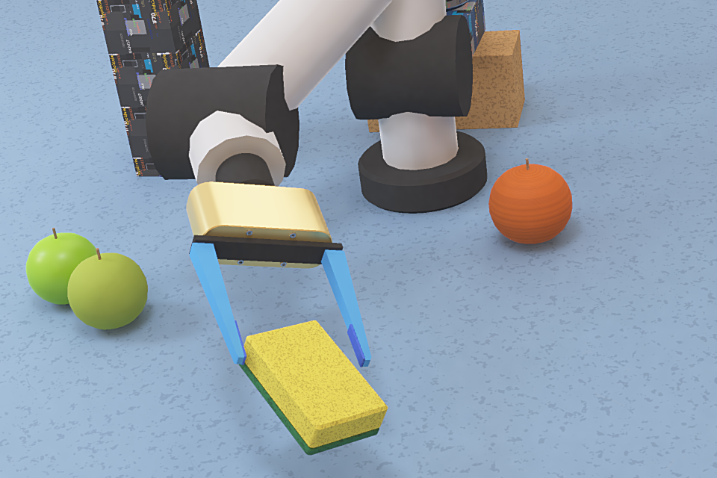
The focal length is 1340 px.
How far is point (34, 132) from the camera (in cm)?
157.3
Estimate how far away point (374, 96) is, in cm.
122.9
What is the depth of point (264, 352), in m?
0.89
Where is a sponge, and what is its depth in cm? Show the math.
Position in the image: (312, 387)
Edge pixels: (271, 330), (354, 440)
Apparent size = √((354 − 271)² + (440 − 330)²) = 138 px
Actual size ≈ 9.4 cm
Distance from the camera = focal length × actual size / apparent size = 1340 × 9.4 / 138 = 91.3 cm
